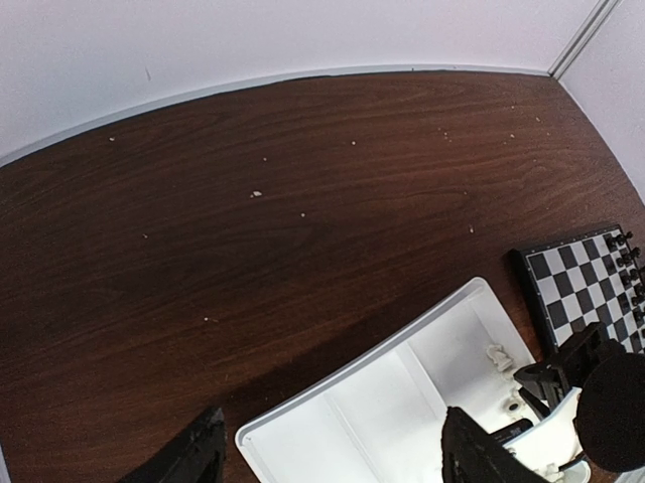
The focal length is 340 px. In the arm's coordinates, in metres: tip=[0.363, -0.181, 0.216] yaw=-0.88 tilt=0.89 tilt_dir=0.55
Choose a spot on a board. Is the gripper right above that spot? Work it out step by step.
Board: at (576, 286)
Spot straight below the gripper: (295, 411)
Error right in the picture: about 0.351 m
Error up in the picture: about 0.125 m
Picture right, in the arm's axes = (cos(yaw), sin(yaw)) = (cos(-0.88), sin(-0.88)) = (0.637, -0.771)
Picture up, in the arm's axes = (-sin(yaw), cos(yaw)) = (0.771, 0.637)
Move = error right * picture right + error up * picture up = 0.351 * (0.637, -0.771) + 0.125 * (0.771, 0.637) = (0.320, -0.191) m
Target = tip + move = (0.363, -0.181) + (0.320, -0.191) = (0.683, -0.372) m
Length of the move = sqrt(0.320^2 + (-0.191)^2) = 0.373 m
Lined up (within 0.02 m)? 0.373 >= 0.02, so no
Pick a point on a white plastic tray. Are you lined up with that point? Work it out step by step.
White plastic tray: at (366, 427)
Spot straight below the gripper: (295, 411)
Error right in the picture: about 0.063 m
Error up in the picture: about -0.015 m
Picture right, in the arm's axes = (cos(yaw), sin(yaw)) = (cos(-0.88), sin(-0.88)) = (0.637, -0.771)
Picture up, in the arm's axes = (-sin(yaw), cos(yaw)) = (0.771, 0.637)
Move = error right * picture right + error up * picture up = 0.063 * (0.637, -0.771) + (-0.015) * (0.771, 0.637) = (0.029, -0.058) m
Target = tip + move = (0.363, -0.181) + (0.029, -0.058) = (0.392, -0.239) m
Length of the move = sqrt(0.029^2 + (-0.058)^2) = 0.065 m
Lined up (within 0.02 m)? 0.065 >= 0.02, so no
